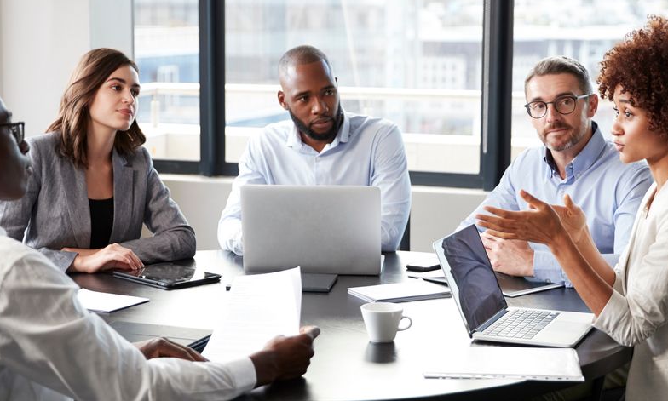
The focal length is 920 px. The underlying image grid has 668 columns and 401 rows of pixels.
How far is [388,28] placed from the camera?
4.64 meters

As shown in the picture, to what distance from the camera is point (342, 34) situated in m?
4.73

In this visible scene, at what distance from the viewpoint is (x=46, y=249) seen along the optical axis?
8.67 ft

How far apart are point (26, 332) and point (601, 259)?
1.41m

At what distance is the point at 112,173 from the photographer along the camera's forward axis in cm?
299

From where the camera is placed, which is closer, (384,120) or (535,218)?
(535,218)

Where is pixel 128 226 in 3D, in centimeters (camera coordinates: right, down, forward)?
(-65, 8, 292)

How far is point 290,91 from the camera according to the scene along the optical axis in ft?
10.6

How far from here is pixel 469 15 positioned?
14.7 feet

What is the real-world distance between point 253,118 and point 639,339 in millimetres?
3317

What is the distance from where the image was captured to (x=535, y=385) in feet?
5.35

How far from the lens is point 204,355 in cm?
173

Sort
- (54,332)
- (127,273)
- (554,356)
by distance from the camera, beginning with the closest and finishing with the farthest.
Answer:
(54,332) < (554,356) < (127,273)

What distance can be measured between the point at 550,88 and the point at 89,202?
148 cm

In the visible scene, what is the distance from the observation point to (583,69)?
2.92m

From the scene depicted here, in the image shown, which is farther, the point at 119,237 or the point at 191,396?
the point at 119,237

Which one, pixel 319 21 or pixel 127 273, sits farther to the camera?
pixel 319 21

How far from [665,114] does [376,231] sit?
0.82 m

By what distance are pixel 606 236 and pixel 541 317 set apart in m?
0.85

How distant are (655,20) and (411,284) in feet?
2.84

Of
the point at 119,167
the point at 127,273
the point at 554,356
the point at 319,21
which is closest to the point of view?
the point at 554,356

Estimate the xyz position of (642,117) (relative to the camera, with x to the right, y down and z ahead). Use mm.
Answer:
(654, -177, 1962)

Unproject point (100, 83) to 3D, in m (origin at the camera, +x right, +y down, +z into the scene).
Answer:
(-0.76, -0.38, 2.98)
